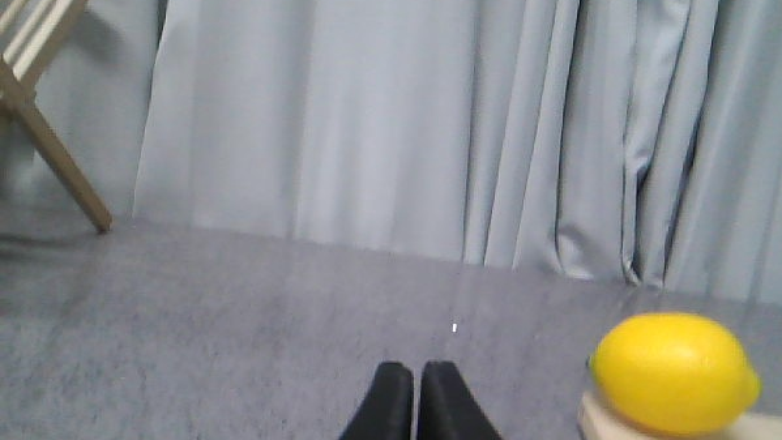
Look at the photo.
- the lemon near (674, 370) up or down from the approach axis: Down
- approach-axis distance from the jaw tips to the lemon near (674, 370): 0.204 m
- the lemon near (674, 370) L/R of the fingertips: Right
